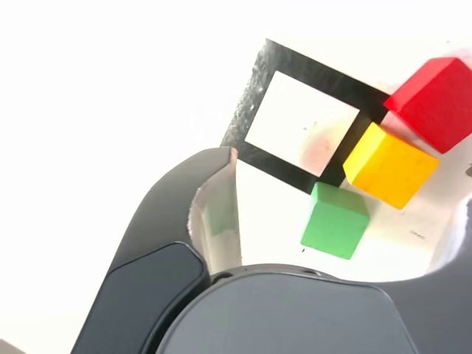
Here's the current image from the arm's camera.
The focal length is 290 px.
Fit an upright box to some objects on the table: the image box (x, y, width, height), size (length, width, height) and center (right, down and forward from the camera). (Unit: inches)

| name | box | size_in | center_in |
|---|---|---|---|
| yellow cube | [343, 122, 96, 87] | [1.7, 1.5, 1.6] | [4.2, -0.4, 8.1] |
| green cube | [301, 182, 68, 78] | [1.6, 1.6, 1.6] | [3.0, 1.2, 9.1] |

